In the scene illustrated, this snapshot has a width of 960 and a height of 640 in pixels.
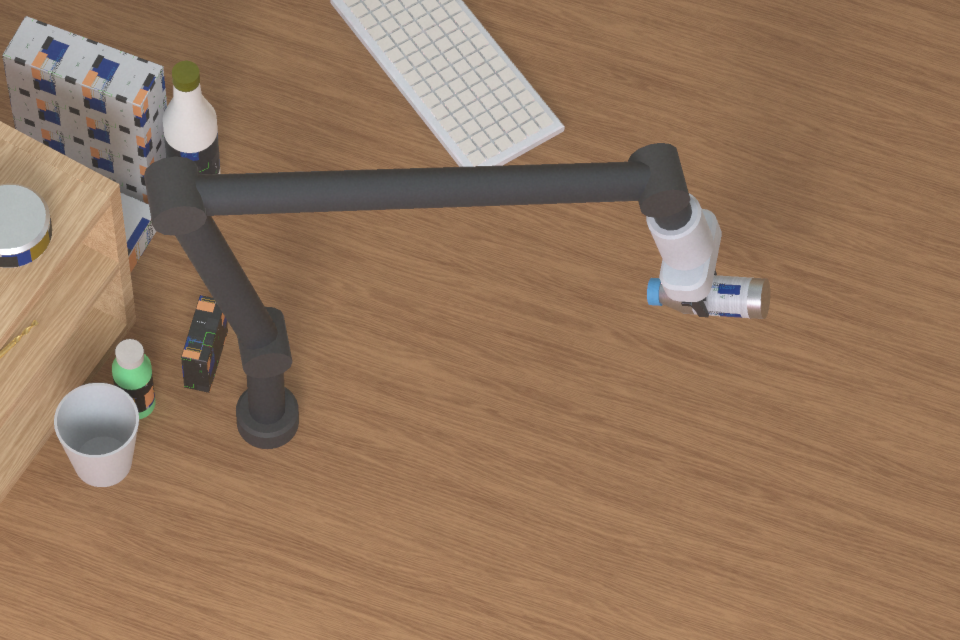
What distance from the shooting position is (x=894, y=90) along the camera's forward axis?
367.8cm

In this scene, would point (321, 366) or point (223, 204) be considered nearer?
point (223, 204)

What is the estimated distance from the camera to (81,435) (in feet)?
11.135

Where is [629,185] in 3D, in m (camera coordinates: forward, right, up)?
(3.127, 0.150, 0.135)

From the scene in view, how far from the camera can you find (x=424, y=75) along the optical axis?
3.646 meters

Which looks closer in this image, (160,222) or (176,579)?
(160,222)

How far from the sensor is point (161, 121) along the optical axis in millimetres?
3473

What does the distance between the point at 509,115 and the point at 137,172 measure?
443mm

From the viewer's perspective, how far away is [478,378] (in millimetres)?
3469

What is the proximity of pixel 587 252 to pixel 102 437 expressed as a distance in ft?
1.942

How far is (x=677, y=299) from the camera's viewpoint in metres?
3.285

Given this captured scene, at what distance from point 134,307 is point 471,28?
54.5 cm

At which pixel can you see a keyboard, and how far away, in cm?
[453, 77], 364.6 cm

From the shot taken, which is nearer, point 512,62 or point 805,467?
point 805,467

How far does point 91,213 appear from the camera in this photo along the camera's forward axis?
3.221 m

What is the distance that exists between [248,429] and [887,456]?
0.705m

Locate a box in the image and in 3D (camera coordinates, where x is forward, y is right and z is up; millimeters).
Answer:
[87, 102], at (3416, -431, 239)

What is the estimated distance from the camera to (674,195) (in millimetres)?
3134

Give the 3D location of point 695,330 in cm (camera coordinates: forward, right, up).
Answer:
(350.9, 24.3, -1.2)
